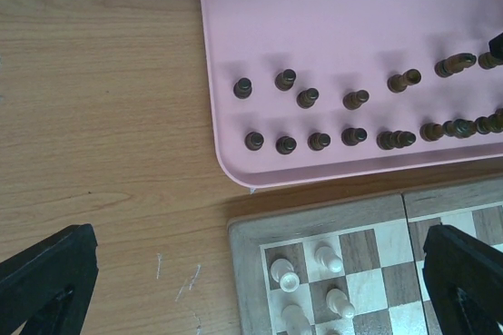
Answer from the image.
- How far left or right of the fingertips is the pawn seen at 337,300, in cm?
= right by 5.7
- L/R offset to the pink tray seen at 349,10 from the tips, in cm?
= right by 8.2
- What advance is still needed to bring the fingertips level with the pawn seen at 337,300, in cm? Just the number.
= 10.7
